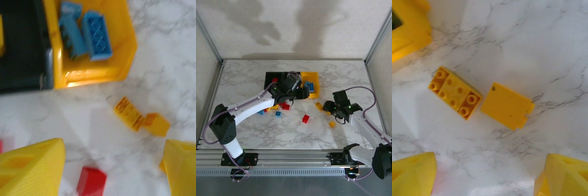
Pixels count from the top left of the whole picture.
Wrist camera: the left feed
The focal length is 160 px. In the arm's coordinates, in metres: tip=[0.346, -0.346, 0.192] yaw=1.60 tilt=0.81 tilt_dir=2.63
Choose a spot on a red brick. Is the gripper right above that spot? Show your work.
Red brick: pixel (91, 182)
Spot straight below the gripper: (61, 131)
Error right in the image ≈ 0.041 m
Error up in the image ≈ -0.071 m
Image right, in the arm's axes = (cos(yaw), sin(yaw)) = (cos(1.60), sin(1.60)) = (-0.029, 1.000)
Image up, in the arm's axes = (-sin(yaw), cos(yaw)) = (-1.000, -0.029)
Move = error right · image right + error up · image up = 0.041 · (-0.029, 1.000) + (-0.071) · (-1.000, -0.029) = (0.070, 0.043) m
Target = tip + move = (0.346, -0.346) + (0.070, 0.043) = (0.416, -0.303) m
Length of the move = √(0.070² + 0.043²) = 0.082 m
Lined up (within 0.02 m)? 0.082 ≥ 0.02, so no
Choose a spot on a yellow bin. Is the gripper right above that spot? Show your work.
Yellow bin: pixel (122, 61)
Spot straight below the gripper: (61, 131)
Error right in the image ≈ 0.080 m
Error up in the image ≈ 0.113 m
Image right, in the arm's axes = (cos(yaw), sin(yaw)) = (cos(1.60), sin(1.60)) = (-0.029, 1.000)
Image up, in the arm's axes = (-sin(yaw), cos(yaw)) = (-1.000, -0.029)
Move = error right · image right + error up · image up = 0.080 · (-0.029, 1.000) + 0.113 · (-1.000, -0.029) = (-0.115, 0.077) m
Target = tip + move = (0.346, -0.346) + (-0.115, 0.077) = (0.231, -0.269) m
Length of the move = √((-0.115)² + 0.077²) = 0.138 m
Lined up (within 0.02 m)? 0.138 ≥ 0.02, so no
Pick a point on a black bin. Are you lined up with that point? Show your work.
Black bin: pixel (19, 61)
Spot straight below the gripper: (61, 131)
Error right in the image ≈ -0.066 m
Error up in the image ≈ 0.101 m
Image right, in the arm's axes = (cos(yaw), sin(yaw)) = (cos(1.60), sin(1.60)) = (-0.029, 1.000)
Image up, in the arm's axes = (-sin(yaw), cos(yaw)) = (-1.000, -0.029)
Move = error right · image right + error up · image up = -0.066 · (-0.029, 1.000) + 0.101 · (-1.000, -0.029) = (-0.099, -0.069) m
Target = tip + move = (0.346, -0.346) + (-0.099, -0.069) = (0.247, -0.415) m
Length of the move = √((-0.099)² + (-0.069)²) = 0.121 m
Lined up (within 0.02 m)? 0.121 ≥ 0.02, so no
